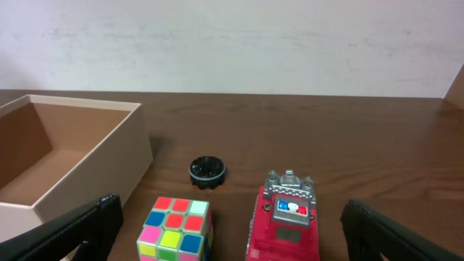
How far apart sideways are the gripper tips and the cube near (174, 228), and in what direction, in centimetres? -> left 5.1
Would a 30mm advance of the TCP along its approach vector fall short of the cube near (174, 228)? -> yep
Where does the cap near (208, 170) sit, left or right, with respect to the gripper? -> left
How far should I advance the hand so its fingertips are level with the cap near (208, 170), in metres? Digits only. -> 0.212
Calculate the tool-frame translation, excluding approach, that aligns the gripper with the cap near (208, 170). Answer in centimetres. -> left 3.2 and down 12.4
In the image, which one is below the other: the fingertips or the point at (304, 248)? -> the point at (304, 248)
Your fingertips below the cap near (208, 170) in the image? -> yep
